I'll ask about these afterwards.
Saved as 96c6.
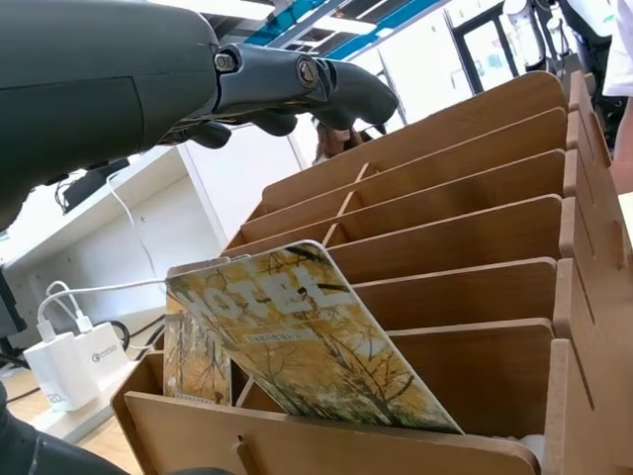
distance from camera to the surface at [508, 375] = 11 cm
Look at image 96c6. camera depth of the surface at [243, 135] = 54 cm
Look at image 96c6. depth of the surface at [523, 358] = 11 cm
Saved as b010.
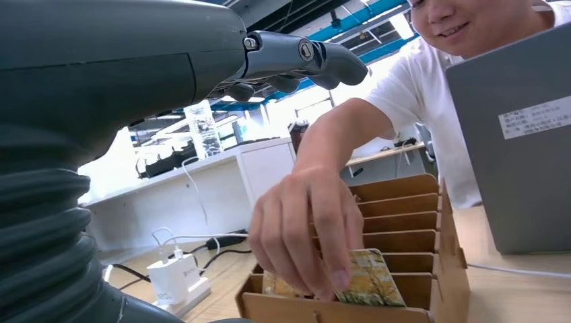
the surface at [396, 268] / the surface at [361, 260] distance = 7 cm
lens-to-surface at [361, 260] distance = 20 cm
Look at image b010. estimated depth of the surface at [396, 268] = 25 cm
